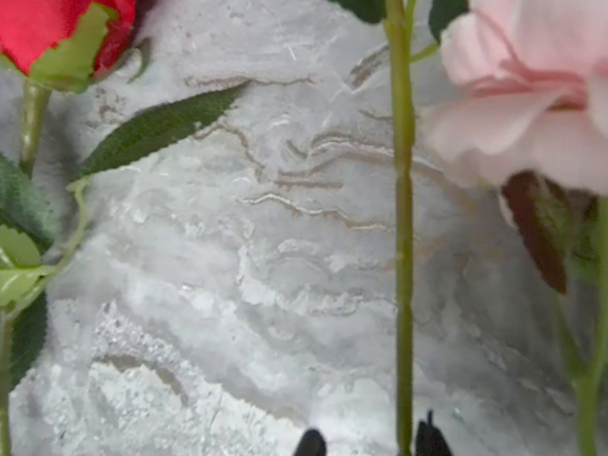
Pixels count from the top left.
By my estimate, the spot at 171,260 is 16.5cm from the camera.
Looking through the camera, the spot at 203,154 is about 16.2cm away.
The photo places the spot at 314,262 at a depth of 14.3cm.
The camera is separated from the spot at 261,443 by 14.9cm.
